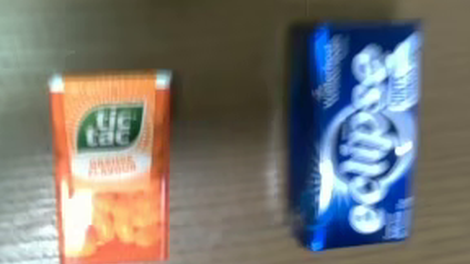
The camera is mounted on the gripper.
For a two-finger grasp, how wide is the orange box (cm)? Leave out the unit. 3.6
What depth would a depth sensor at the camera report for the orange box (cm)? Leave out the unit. 16.6
